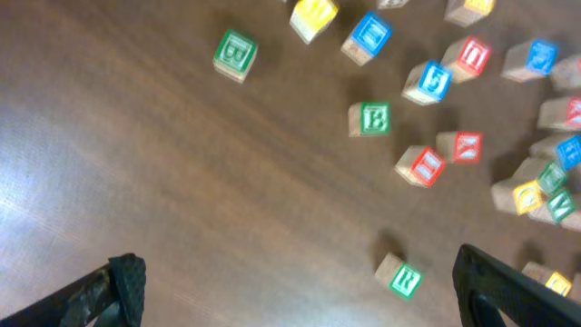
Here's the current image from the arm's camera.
Sweeping your eyes across this photo in one direction, from which side, right or left, should you start so that the blue-printed cube near 366,41 is seen before the red-lettered cube near 467,54?

left

Trimming one side off the image so that the red-lettered cube near 467,54 stays in, which side goes, the left or right?

left

